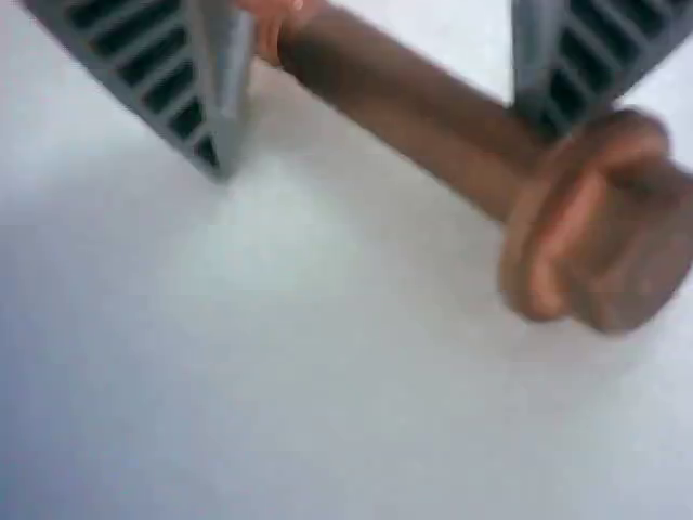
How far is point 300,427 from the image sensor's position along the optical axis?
0.484 feet

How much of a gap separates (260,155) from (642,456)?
0.134 metres

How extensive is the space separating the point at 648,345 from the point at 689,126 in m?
0.055

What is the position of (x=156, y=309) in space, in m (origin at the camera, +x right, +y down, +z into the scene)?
(-0.049, 0.015, 0.135)

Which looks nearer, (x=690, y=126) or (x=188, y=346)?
(x=690, y=126)

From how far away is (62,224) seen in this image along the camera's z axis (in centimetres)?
12.6

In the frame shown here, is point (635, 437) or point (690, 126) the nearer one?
point (690, 126)

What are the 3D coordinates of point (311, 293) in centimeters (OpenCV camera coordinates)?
(-0.6, 1.0, 12.8)

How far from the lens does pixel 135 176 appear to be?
0.388 ft

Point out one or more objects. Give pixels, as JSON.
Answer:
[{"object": "bolt", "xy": [455, 164]}]

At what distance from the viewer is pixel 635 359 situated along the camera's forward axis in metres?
0.127

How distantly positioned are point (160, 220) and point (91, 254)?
2.3 cm

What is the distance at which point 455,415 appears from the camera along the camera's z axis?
0.140 metres

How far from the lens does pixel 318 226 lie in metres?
0.120

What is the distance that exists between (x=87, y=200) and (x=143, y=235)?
0.016 meters

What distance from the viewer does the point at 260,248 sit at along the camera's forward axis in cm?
12.4

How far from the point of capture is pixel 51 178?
4.75 inches
